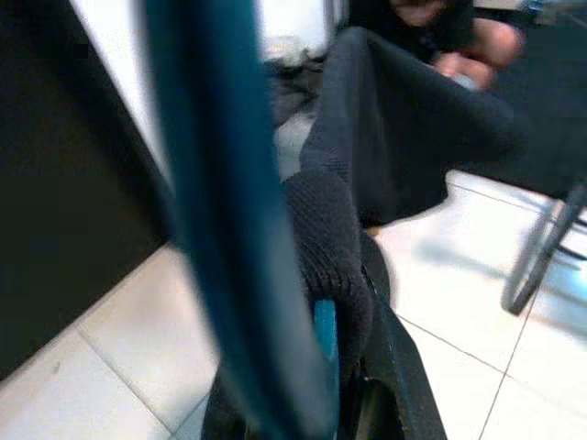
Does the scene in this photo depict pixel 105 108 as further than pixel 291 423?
Yes

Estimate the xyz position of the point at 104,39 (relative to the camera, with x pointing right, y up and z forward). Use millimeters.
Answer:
(-394, 358, 750)

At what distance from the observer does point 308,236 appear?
70mm

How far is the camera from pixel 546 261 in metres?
0.92

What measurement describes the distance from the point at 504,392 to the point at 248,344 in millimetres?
913

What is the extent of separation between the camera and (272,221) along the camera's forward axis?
0.06 m

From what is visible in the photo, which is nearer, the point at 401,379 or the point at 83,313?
the point at 401,379

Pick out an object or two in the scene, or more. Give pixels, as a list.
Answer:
- blue hanger (235, 220)

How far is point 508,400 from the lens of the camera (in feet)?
2.48

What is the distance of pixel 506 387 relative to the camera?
2.536 ft

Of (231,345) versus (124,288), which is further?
(124,288)

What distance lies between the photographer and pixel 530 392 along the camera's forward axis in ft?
2.49

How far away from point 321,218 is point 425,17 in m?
1.00

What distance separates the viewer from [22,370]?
946 mm

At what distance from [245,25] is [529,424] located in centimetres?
93.3

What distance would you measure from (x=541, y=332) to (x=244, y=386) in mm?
992

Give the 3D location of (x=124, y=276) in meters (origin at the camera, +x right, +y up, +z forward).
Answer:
(-0.504, -0.185, 1.074)

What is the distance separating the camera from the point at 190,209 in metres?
0.06
